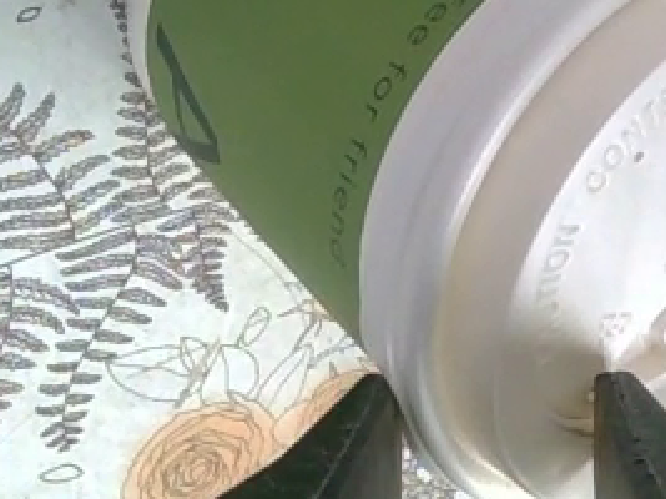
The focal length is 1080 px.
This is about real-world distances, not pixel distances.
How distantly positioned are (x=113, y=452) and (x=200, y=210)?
61 mm

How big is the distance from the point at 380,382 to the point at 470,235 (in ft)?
0.088

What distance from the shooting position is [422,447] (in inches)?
5.35

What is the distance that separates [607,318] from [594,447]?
0.017 meters

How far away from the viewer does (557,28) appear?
11.6 centimetres

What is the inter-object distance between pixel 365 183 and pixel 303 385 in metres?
0.150

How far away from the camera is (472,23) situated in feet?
0.404

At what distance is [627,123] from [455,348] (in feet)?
0.107

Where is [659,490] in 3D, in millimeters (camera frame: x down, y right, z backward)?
(22, 30, -94)

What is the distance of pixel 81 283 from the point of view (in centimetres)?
23.1

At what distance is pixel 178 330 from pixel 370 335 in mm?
120

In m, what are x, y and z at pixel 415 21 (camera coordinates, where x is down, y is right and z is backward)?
(-0.029, 0.011, -0.138)

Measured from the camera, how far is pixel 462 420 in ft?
0.429

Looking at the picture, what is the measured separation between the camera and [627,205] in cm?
12.4

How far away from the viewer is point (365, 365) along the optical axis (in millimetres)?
289

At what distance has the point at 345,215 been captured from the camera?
0.141 m

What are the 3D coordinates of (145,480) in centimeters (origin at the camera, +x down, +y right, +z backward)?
(5.4, -4.2, -26.3)

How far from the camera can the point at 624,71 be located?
11.5 cm
